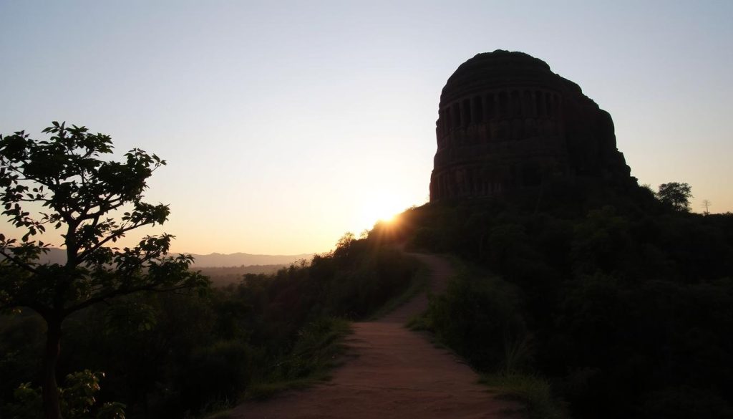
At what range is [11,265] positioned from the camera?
5.64 m

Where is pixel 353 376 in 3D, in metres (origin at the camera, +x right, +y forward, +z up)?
(-0.20, 7.56, -2.52)

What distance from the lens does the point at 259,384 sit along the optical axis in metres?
6.96

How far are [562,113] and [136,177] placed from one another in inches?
1632

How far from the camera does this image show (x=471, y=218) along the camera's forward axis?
27.7 metres

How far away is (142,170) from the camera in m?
5.93

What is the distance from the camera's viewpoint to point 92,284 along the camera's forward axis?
5.80 m

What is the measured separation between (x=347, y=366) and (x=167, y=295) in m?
9.21

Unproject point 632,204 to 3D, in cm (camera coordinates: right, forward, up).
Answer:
(1796, 3381, 34)

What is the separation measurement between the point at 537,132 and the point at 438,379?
3507 cm

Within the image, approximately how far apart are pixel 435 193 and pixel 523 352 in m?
34.6

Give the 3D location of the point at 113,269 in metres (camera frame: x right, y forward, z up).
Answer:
(-3.14, 6.21, -0.75)

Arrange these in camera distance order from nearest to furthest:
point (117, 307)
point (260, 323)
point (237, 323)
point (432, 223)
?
point (117, 307)
point (237, 323)
point (260, 323)
point (432, 223)

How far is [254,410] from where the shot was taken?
598cm

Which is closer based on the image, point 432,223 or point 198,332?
point 198,332

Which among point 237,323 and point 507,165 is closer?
point 237,323

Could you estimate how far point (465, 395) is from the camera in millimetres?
6391

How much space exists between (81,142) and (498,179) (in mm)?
34158

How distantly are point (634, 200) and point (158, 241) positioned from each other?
128 ft

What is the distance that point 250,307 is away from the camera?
2262 centimetres

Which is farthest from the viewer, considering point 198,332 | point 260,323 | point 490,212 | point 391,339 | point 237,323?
point 490,212

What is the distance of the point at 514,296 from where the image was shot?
17.5m

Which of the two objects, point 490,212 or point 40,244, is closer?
point 40,244
